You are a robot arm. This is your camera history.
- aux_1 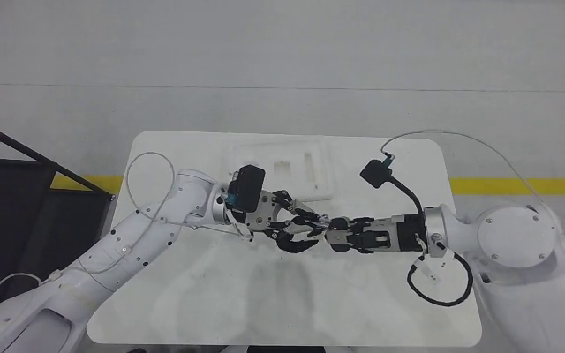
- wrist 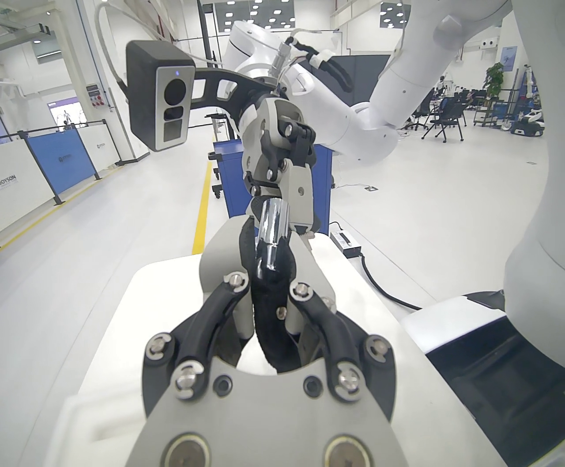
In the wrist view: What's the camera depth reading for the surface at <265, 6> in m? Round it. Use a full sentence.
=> The scene depth at the surface at <265, 6> is 5.1 m.
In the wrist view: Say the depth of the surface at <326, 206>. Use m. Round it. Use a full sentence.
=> Seen from the camera, the surface at <326, 206> lies at a depth of 1.3 m.
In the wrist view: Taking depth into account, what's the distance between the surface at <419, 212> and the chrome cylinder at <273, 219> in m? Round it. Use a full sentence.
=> The estimated distance from the chrome cylinder at <273, 219> to the surface at <419, 212> is 2.4 m.
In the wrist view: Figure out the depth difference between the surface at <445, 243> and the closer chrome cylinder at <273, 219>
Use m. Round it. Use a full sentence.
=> The camera's distance to the surface at <445, 243> is greater than its distance to the chrome cylinder at <273, 219> by 1.4 m.
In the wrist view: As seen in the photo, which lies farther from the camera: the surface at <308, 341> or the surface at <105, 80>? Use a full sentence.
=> Ranking the surface at <308, 341> and the surface at <105, 80> by depth, the farther comes out as the surface at <105, 80>.
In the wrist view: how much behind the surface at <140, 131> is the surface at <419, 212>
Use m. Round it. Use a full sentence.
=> Relative to the camera, the surface at <419, 212> is deeper than the surface at <140, 131> by 1.8 m.
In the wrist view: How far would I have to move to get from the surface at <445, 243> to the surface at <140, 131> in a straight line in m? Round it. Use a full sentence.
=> As the crow flies, the surface at <445, 243> to the surface at <140, 131> is 2.0 m.
